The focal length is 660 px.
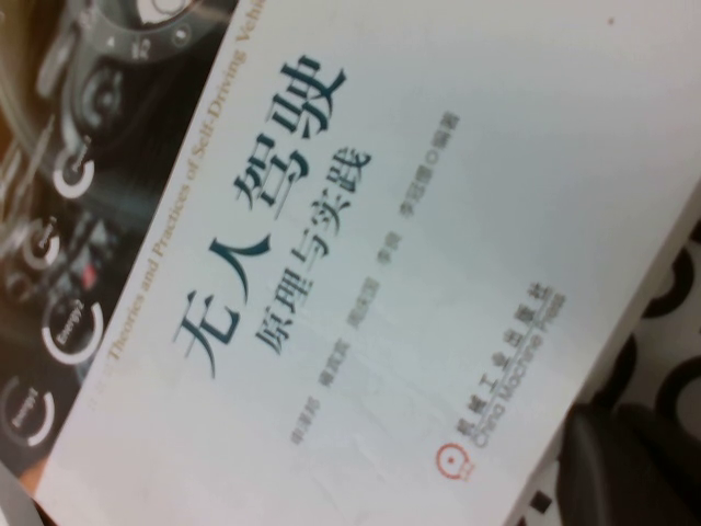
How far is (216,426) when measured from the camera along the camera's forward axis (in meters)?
0.14

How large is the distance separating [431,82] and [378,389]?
0.06 metres

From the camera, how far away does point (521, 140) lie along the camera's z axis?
0.368 ft

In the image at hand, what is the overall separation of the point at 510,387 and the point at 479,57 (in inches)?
2.26

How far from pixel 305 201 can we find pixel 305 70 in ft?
0.09

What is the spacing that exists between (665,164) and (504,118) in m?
0.03

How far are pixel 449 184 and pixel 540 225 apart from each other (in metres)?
0.02

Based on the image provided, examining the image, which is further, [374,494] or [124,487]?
[124,487]

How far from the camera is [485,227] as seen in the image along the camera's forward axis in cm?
11.4

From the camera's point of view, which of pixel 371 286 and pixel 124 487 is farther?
pixel 124 487

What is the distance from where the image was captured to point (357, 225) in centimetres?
12.5

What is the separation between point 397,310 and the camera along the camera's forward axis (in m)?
0.12

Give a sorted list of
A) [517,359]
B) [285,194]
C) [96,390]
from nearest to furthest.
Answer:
[517,359]
[285,194]
[96,390]

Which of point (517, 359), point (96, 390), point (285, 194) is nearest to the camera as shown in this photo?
point (517, 359)

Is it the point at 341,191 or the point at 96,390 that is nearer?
the point at 341,191

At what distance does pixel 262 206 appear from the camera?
0.14 m

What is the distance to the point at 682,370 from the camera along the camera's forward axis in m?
0.12

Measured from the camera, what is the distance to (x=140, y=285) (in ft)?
0.50

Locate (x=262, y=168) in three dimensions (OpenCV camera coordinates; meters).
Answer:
(-0.017, -0.023, 0.137)

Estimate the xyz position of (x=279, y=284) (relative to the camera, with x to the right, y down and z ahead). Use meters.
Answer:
(-0.013, 0.001, 0.133)

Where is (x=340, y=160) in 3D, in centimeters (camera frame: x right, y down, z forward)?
(-0.1, -2.3, 12.8)

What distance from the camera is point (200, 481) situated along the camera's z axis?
5.50 inches

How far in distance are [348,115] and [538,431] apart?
67 millimetres
